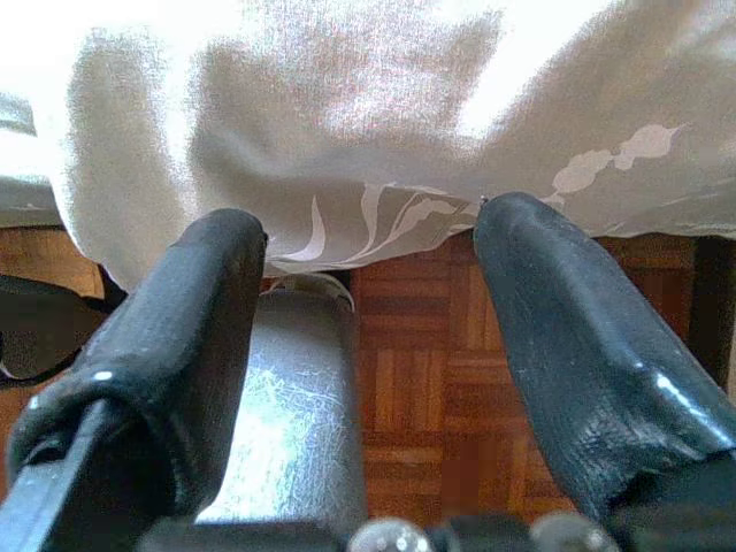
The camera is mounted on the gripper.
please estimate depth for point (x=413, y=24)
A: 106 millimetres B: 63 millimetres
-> A
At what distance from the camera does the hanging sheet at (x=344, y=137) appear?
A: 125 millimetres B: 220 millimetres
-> A
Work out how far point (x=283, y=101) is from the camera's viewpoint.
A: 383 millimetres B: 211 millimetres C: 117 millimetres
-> C
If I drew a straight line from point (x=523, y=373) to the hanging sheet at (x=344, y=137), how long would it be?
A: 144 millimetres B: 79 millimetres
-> B
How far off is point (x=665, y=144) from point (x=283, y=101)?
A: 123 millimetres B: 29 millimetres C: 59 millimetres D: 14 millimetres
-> A
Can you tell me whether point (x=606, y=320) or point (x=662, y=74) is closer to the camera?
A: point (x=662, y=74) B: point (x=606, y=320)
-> B
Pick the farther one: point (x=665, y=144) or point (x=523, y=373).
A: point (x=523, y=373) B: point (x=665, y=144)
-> B
